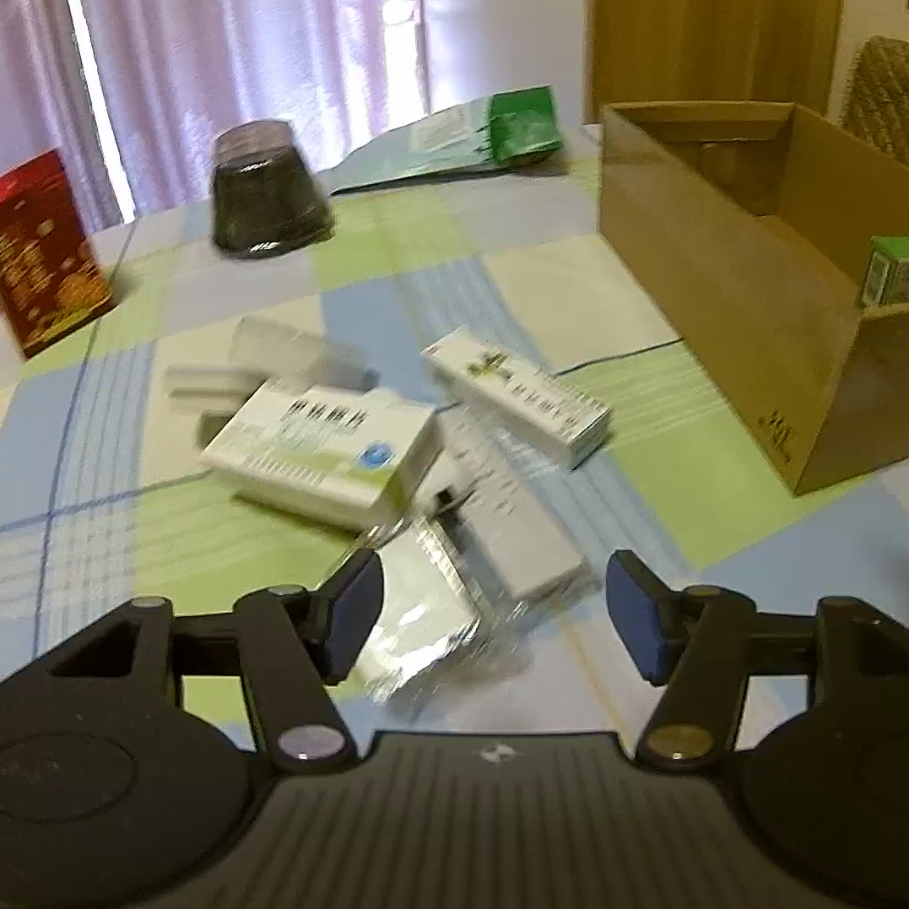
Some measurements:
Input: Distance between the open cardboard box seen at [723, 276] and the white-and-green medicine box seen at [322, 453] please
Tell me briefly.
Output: Somewhere around 25.8 cm.
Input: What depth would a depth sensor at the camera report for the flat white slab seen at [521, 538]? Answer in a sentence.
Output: The camera is 31.2 cm from the flat white slab seen at [521, 538].
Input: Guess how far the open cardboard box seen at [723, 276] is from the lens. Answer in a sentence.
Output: I'd say 36.8 cm.
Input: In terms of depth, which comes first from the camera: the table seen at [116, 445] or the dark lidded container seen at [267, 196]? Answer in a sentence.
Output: The table sits closer.
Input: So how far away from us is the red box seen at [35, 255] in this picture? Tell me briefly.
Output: Maybe 42.4 cm.
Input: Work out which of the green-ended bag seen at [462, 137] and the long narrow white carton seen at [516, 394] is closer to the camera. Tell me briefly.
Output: the long narrow white carton
